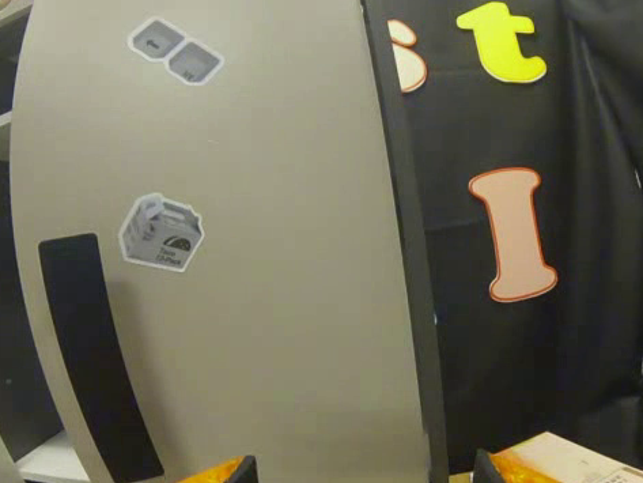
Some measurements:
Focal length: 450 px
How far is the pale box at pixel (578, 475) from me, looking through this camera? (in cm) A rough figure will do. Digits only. 47
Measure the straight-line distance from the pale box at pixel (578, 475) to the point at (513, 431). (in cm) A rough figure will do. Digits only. 29
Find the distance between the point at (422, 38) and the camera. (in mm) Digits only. 851
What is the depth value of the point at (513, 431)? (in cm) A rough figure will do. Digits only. 75
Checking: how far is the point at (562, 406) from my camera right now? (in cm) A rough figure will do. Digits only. 77
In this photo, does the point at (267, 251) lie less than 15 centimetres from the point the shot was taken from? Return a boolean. false
